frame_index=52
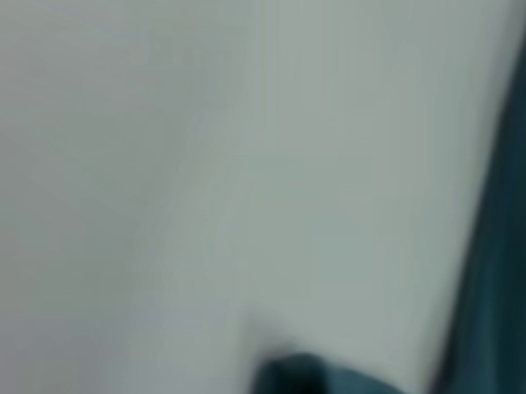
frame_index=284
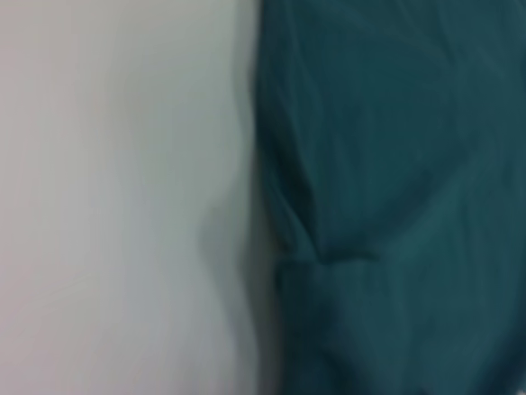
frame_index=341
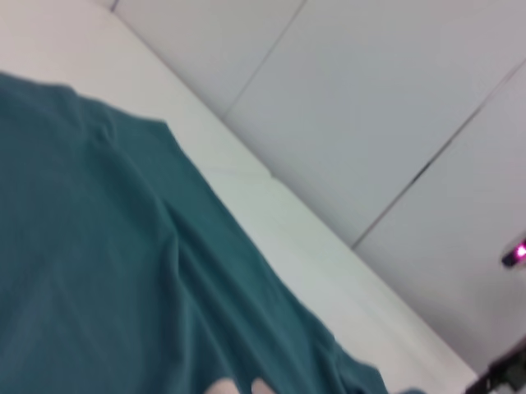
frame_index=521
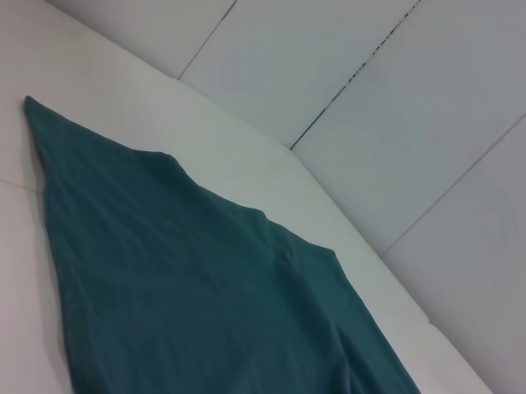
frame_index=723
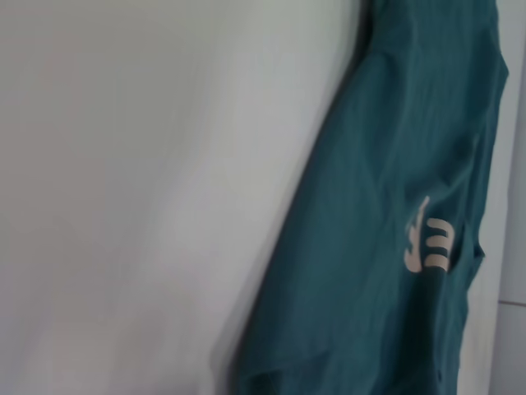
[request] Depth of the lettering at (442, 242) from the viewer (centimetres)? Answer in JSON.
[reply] {"value_cm": 42.4}
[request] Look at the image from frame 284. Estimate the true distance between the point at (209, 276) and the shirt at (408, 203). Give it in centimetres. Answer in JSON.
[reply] {"value_cm": 13.3}
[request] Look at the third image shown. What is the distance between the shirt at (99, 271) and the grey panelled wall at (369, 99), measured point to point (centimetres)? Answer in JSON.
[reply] {"value_cm": 66.7}
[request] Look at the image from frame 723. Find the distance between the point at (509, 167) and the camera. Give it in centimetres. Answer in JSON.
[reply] {"value_cm": 99.9}
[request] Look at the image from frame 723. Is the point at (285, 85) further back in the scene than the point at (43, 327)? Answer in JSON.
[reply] {"value": true}
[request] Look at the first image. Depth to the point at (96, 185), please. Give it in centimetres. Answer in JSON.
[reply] {"value_cm": 19.0}
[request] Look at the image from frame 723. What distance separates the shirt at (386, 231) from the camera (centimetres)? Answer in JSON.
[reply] {"value_cm": 32.0}
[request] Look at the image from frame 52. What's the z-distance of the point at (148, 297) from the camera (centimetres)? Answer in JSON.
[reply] {"value_cm": 19.9}
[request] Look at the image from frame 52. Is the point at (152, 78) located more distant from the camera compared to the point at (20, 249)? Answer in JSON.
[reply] {"value": true}
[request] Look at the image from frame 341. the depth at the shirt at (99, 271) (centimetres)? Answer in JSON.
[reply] {"value_cm": 39.3}
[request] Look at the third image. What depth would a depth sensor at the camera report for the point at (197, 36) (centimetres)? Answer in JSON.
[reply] {"value_cm": 108.5}
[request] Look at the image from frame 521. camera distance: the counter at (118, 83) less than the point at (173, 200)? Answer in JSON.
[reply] {"value": false}
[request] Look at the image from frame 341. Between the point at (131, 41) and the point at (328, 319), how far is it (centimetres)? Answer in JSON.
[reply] {"value_cm": 76.5}
